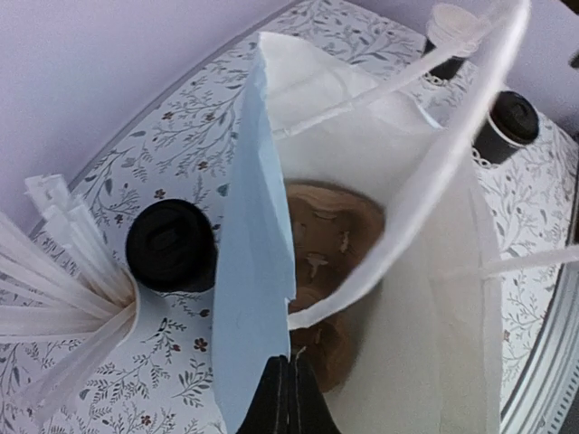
Query: Point x=109, y=212 — depth?
(A) 82.6 cm
(B) 40.2 cm
Result: B
Query: Point x=281, y=423 — depth?
(A) 6.2 cm
(B) 9.5 cm
Result: A
Query: Point x=503, y=392 — depth?
(A) 9.9 cm
(B) 29.2 cm
(C) 17.0 cm
Result: B
Query: Point x=515, y=220 — depth?
(A) 38.6 cm
(B) 74.9 cm
(C) 145.0 cm
(D) 280.9 cm
Result: A
Query: Point x=51, y=250 — depth?
(A) 58.0 cm
(B) 37.6 cm
(C) 89.7 cm
(D) 24.3 cm
Result: B
Query: Point x=150, y=78 — depth?
(A) 20.4 cm
(B) 69.1 cm
(C) 46.0 cm
(D) 30.7 cm
Result: C
Query: How far back from the lens is point x=319, y=135?
(A) 20.0 cm
(B) 61.8 cm
(C) 35.1 cm
Result: A
